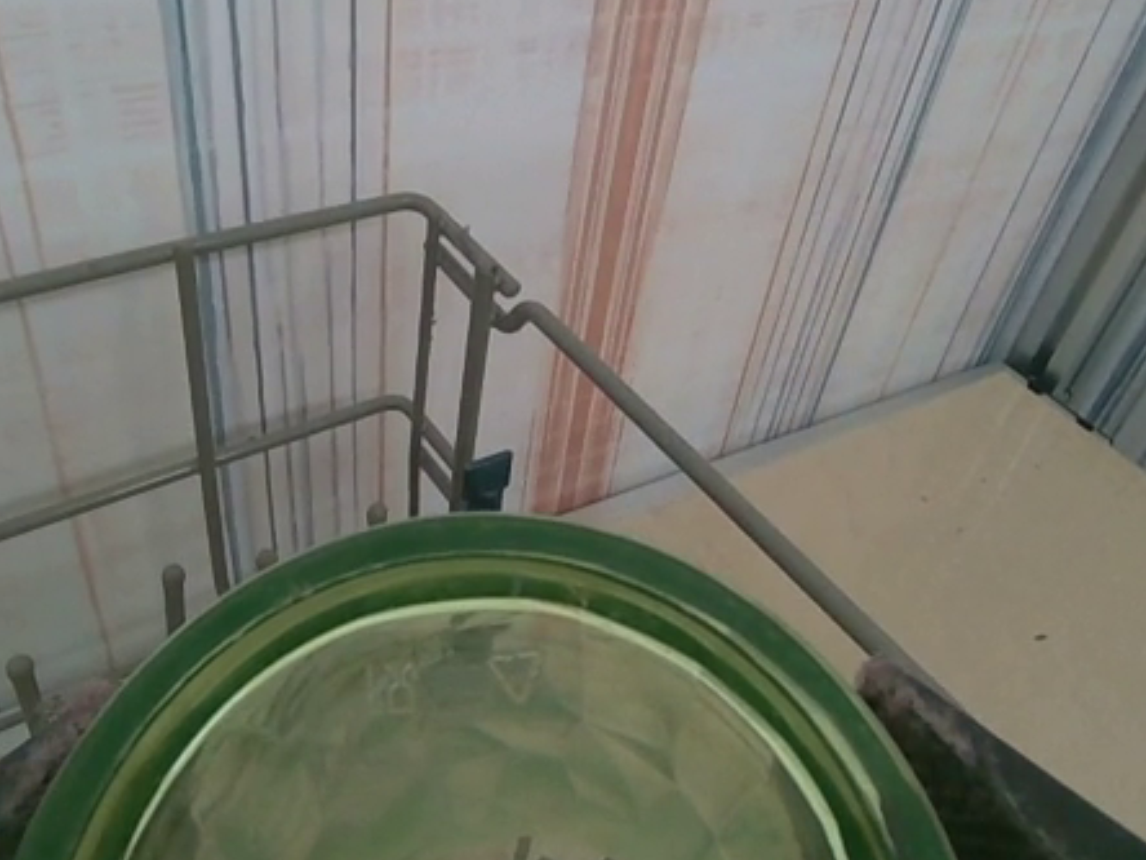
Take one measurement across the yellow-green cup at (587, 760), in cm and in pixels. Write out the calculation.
True span ~ 7.1 cm
Opposite edges: (65, 760), (904, 760)
Apparent span = 904 - 65 = 839 px
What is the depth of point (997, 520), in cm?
41.7
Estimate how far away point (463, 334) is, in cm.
33.9
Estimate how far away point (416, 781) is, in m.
0.096
